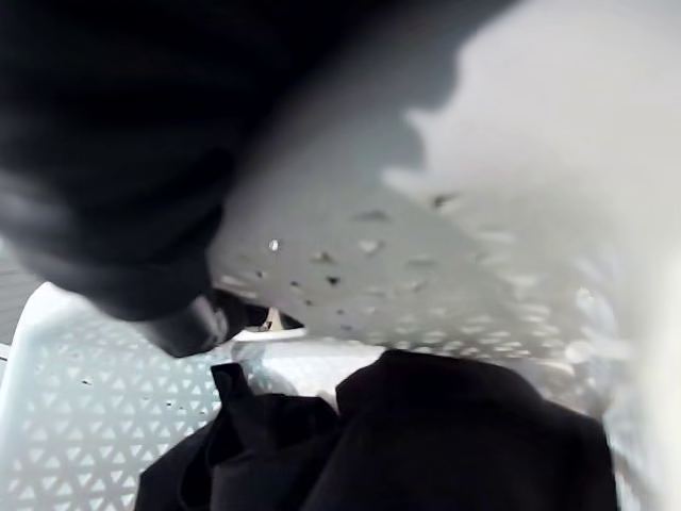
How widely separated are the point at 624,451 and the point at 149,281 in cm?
13.6

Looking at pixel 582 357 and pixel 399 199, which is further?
pixel 582 357

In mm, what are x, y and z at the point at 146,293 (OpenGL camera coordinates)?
(-41, -6, -71)

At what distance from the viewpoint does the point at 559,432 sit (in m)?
0.123

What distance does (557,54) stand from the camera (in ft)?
0.153

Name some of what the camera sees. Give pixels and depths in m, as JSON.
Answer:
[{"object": "black cloth", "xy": [436, 441], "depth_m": 0.122}]

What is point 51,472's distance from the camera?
0.181 m

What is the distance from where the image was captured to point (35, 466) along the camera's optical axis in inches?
6.96

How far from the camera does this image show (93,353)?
206 millimetres

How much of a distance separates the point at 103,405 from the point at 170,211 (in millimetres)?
220

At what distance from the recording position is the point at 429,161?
59 millimetres

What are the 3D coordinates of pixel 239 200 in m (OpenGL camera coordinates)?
(-0.020, 0.015, -0.070)

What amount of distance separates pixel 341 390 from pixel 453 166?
14.0 centimetres

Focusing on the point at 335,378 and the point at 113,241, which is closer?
the point at 113,241

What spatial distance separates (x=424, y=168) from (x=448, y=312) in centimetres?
6.3

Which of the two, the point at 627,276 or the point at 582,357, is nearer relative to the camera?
the point at 627,276

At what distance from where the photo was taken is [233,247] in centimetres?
8.4

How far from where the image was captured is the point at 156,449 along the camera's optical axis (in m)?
0.221
